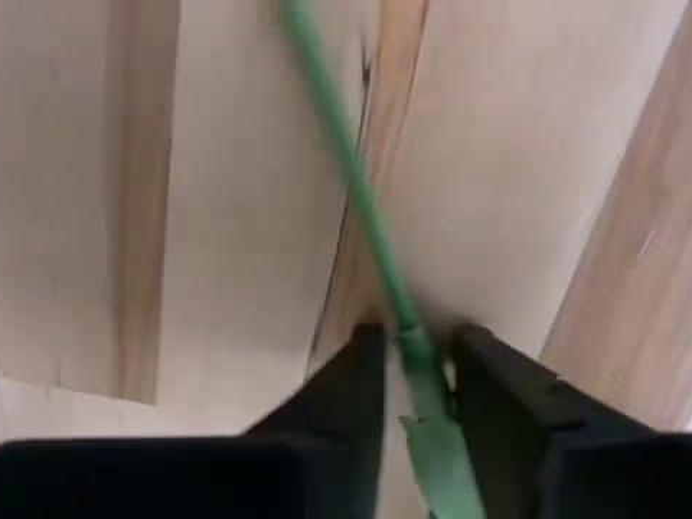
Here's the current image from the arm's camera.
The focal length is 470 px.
Camera distance of the worktop at [42, 216]?
A) 15 cm
B) 10 cm

B) 10 cm

Report the depth value at the flower stem at [345, 166].
A) 32 cm
B) 20 cm
C) 13 cm
D) 8 cm

D) 8 cm

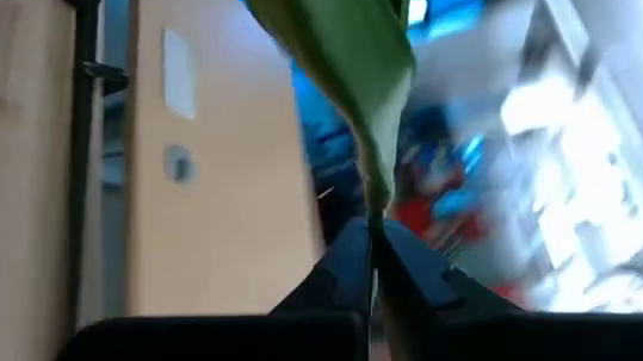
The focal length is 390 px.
Camera distance of the point at [285, 142]?
A) 79 cm
B) 123 cm
C) 192 cm
D) 298 cm

B) 123 cm

Report the depth value at the point at [456, 56].
A) 1238 cm
B) 488 cm
C) 306 cm
D) 777 cm

B) 488 cm

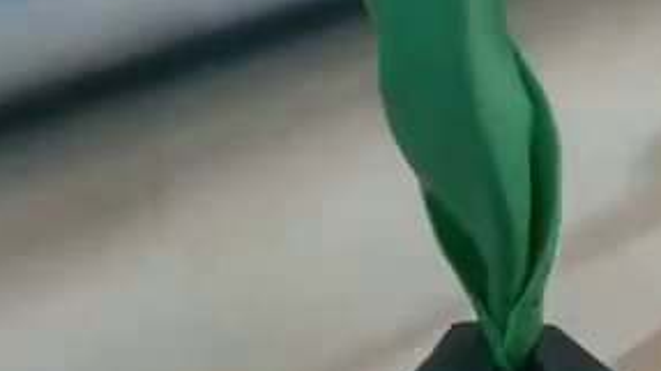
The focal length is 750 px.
Camera distance of the flower stem at [457, 88]?
A) 9 cm
B) 19 cm

A) 9 cm

Report the depth value at the point at [61, 125].
A) 12 cm
B) 98 cm
C) 24 cm
D) 48 cm

C) 24 cm

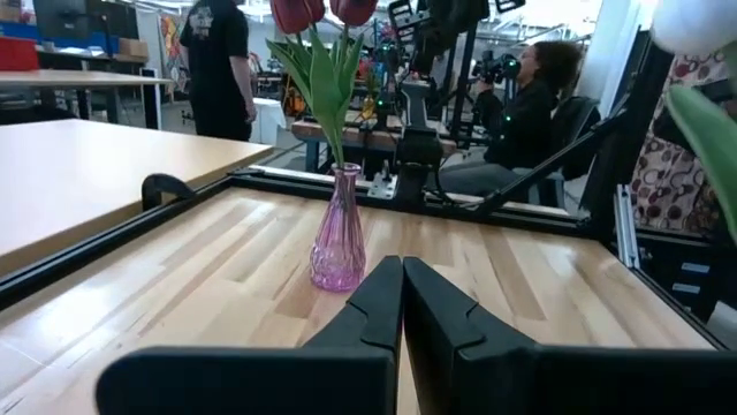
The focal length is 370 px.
Camera distance of the seated person at [524, 115]?
A) 100 cm
B) 190 cm

B) 190 cm

Report the depth value at the point at [30, 166].
A) 51 cm
B) 111 cm
C) 75 cm

C) 75 cm

